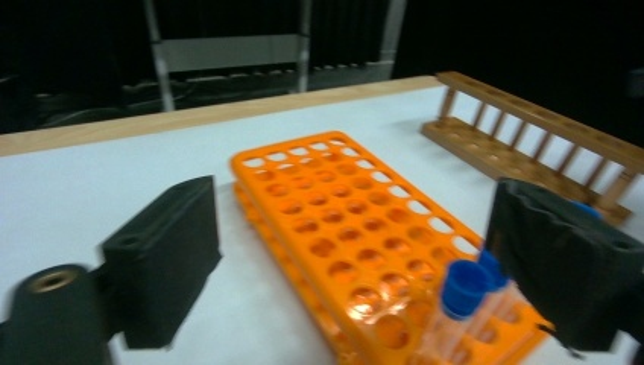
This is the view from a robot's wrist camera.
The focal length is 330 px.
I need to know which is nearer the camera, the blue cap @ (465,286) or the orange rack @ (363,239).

Looks like the blue cap.

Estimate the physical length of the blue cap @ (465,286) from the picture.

2.3 cm, roughly.

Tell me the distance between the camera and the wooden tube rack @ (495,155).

40.6 cm or so.

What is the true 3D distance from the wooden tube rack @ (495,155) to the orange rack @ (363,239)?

Approximately 27.1 cm.

